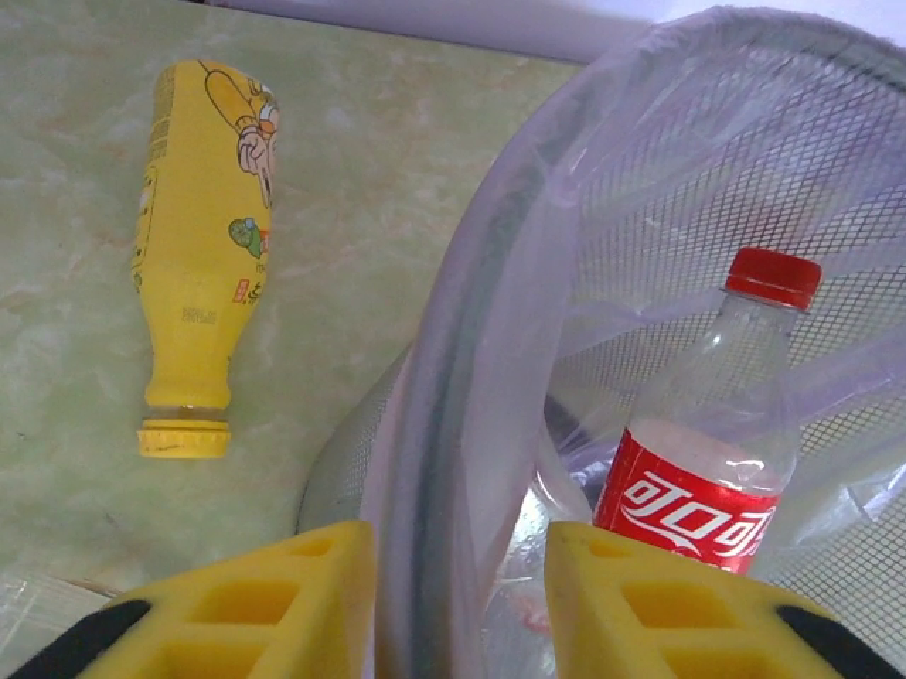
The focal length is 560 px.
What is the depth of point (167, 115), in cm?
28.7
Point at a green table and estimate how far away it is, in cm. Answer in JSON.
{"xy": [368, 184], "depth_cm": 40.0}
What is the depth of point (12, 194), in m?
0.309
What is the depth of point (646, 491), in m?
0.212
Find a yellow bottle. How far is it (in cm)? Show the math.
Pixel: (204, 256)
Opposite edges: (179, 459), (220, 65)
Size in the image = √((220 − 179)² + (459 − 65)²) = 396 px
True size ≈ 20.6 cm
Distance from the camera = focal length × true size / size in the image = 560 × 20.6 / 396 = 29.1 cm
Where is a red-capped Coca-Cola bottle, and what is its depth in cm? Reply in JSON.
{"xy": [715, 453], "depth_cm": 20.2}
